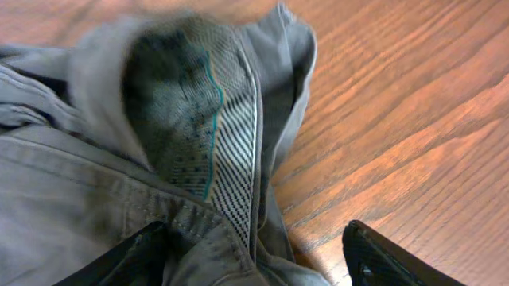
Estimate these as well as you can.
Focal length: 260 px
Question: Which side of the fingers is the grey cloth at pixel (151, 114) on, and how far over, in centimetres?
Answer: Left by 7.4 cm

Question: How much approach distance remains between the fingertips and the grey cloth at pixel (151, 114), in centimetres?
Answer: Roughly 10.3 cm

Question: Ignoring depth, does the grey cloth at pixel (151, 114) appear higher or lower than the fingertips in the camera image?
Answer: Higher

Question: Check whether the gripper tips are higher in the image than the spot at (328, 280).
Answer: Yes

